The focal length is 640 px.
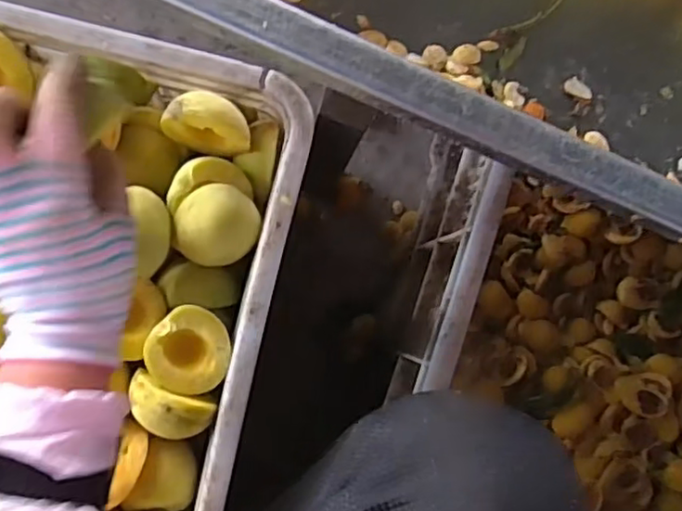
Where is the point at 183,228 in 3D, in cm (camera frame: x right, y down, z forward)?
(-11.2, -1.8, 45.4)

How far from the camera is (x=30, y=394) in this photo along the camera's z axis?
0.302 meters

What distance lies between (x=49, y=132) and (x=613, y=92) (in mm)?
302

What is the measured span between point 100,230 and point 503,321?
397mm

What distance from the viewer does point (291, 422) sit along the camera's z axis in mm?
661

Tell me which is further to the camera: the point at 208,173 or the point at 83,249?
the point at 208,173

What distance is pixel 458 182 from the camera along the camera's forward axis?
1.948ft

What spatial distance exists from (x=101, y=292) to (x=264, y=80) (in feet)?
0.681

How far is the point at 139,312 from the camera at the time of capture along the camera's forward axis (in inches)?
17.99

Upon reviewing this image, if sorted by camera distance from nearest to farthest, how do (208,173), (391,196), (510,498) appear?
(510,498)
(208,173)
(391,196)

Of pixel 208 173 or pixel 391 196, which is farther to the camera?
pixel 391 196

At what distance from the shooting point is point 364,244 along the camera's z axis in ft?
2.403

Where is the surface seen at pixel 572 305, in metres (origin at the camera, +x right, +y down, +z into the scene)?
(0.218, 0.048, 0.609)

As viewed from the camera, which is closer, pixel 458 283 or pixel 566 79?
pixel 566 79

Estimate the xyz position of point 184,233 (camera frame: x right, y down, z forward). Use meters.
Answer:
(-0.112, -0.015, 0.454)

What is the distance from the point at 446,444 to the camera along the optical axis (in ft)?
0.985

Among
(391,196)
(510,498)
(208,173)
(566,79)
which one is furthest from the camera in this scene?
(391,196)

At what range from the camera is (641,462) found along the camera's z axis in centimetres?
56.1

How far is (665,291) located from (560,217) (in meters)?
0.124

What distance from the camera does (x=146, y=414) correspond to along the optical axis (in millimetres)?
441

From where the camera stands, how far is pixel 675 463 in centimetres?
57.5

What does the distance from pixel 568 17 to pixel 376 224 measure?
15.42 inches

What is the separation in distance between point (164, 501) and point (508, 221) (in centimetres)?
38.8
